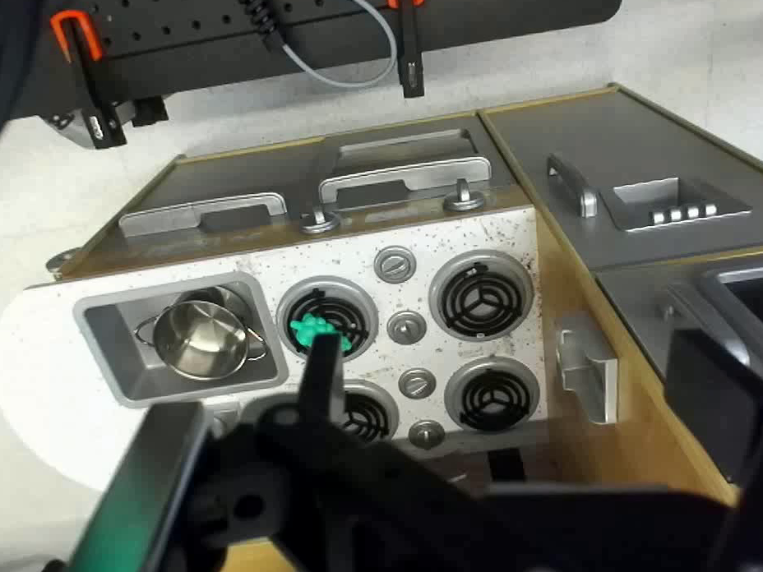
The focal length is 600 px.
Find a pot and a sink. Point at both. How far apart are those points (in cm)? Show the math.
Pot: at (201, 339), depth: about 83.1 cm
Sink: at (104, 337), depth: about 81.7 cm
Offset in the image plane: about 12.6 cm
Depth offset = 83.1 - 81.7 = 1.4 cm
Total distance = sqrt(offset in the image plane^2 + depth offset^2) = sqrt(12.6^2 + 1.4^2) = 12.7 cm
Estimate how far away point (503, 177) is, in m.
0.835
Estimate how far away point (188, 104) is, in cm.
120.3
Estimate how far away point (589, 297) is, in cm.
56.6
